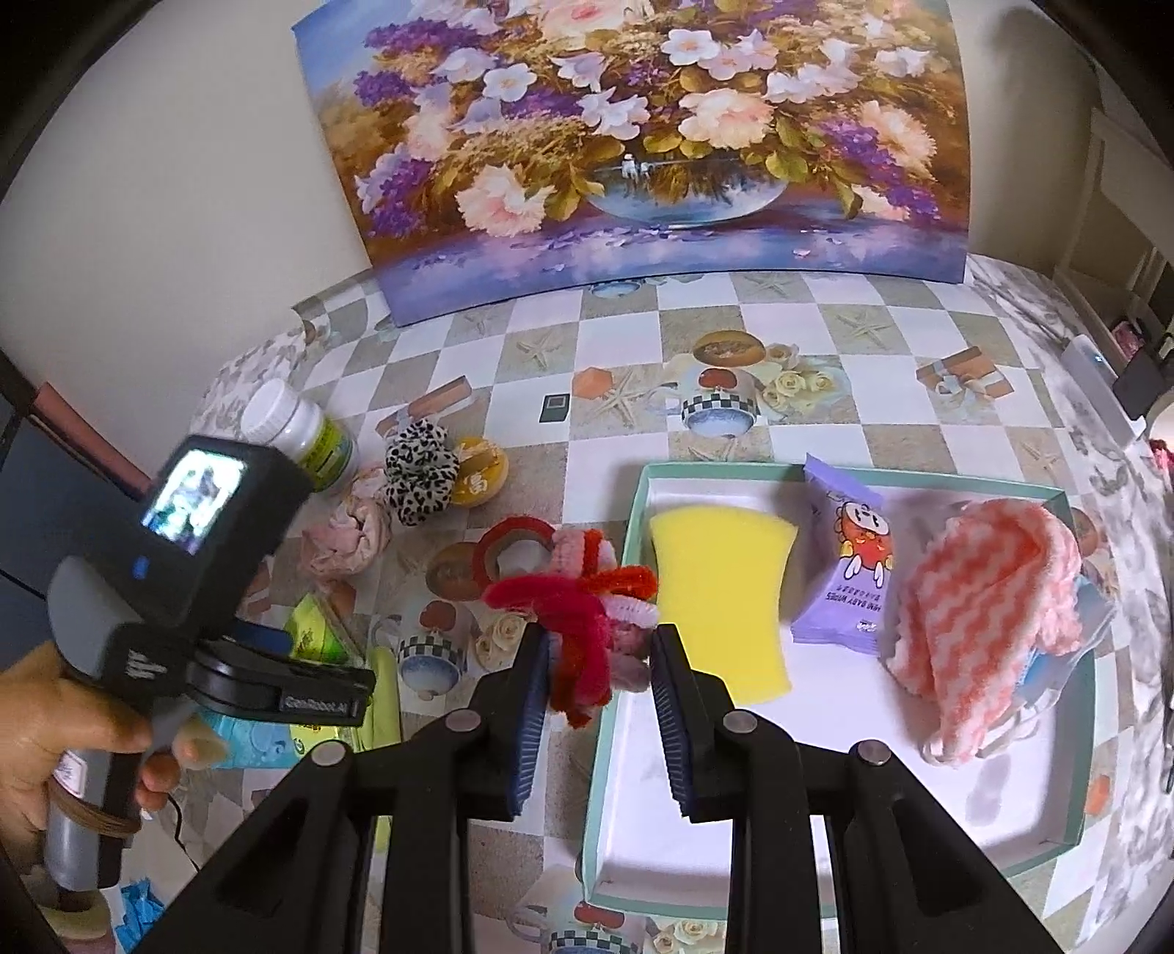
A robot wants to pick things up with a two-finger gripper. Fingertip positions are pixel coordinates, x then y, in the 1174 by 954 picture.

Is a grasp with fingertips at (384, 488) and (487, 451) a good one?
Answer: Yes

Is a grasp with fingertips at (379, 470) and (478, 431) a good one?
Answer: No

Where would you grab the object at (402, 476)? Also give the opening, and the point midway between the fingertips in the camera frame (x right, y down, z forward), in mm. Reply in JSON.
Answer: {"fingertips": [[447, 441], [453, 531]], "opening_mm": 73, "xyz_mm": [-96, -23, 287]}

